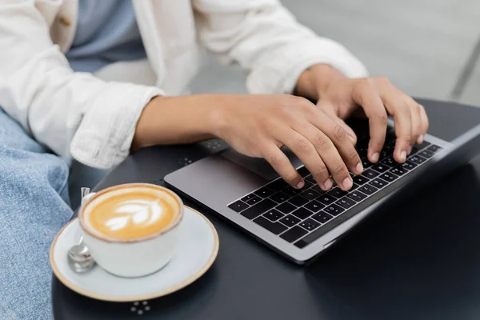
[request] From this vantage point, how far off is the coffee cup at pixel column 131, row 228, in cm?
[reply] 70.9 cm.
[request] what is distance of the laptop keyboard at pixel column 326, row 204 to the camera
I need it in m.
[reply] 0.852 m.
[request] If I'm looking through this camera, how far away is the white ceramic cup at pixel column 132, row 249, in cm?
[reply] 68.6 cm.
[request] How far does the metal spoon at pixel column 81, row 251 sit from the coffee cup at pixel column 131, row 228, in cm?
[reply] 6.7 cm.
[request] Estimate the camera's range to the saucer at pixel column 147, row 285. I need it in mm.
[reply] 715 mm.
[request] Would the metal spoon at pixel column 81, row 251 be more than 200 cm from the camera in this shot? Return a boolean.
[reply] False
